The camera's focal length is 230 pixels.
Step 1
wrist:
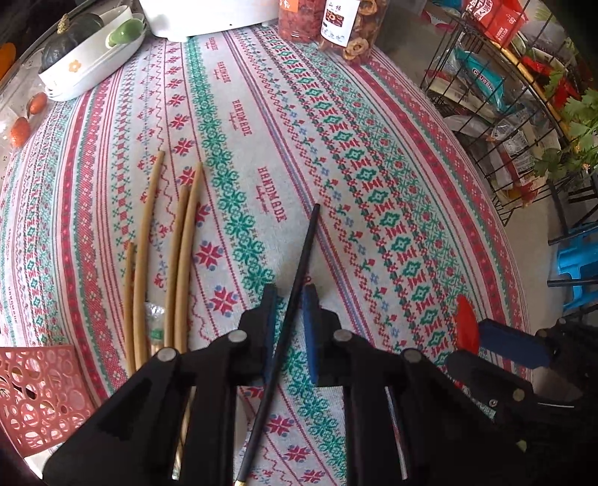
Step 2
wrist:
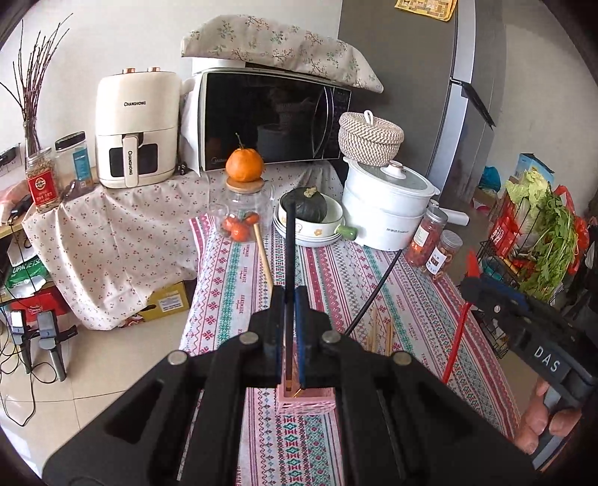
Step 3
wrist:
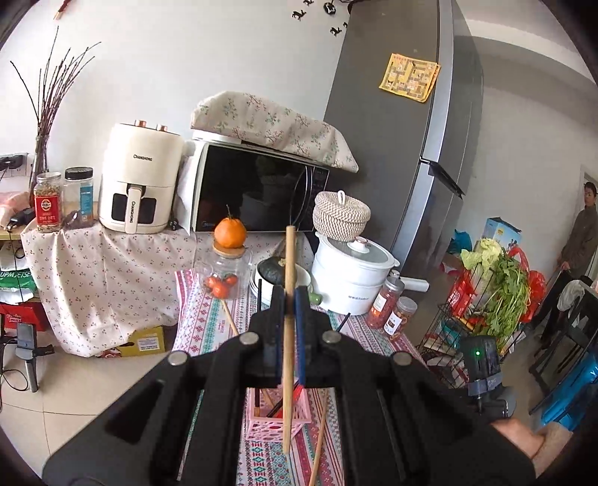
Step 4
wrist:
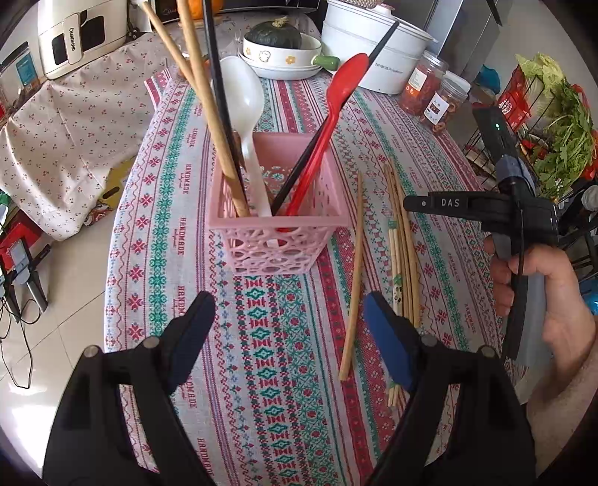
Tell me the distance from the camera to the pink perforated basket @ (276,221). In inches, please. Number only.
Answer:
4.6
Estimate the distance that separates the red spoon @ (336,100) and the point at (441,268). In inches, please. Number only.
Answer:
8.9
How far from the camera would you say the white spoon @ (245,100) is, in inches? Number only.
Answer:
5.1
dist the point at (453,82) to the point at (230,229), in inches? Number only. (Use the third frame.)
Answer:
36.6
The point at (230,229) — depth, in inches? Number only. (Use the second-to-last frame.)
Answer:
20.6
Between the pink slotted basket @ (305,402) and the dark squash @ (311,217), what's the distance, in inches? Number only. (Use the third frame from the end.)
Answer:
14.4
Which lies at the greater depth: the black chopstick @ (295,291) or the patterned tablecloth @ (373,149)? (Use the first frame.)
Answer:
patterned tablecloth
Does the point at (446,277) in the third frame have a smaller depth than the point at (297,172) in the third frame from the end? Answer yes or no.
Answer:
No.
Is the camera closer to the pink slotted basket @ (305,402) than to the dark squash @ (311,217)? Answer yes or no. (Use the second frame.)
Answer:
Yes.
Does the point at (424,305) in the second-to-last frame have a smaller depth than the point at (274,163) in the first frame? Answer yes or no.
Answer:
No.
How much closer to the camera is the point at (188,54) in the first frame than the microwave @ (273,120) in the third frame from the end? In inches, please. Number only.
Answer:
14.1
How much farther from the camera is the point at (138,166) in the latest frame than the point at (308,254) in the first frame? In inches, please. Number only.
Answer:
4.1
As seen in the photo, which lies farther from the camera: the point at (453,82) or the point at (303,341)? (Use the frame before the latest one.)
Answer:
point at (453,82)
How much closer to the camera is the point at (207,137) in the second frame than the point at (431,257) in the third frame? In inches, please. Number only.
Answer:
22.3
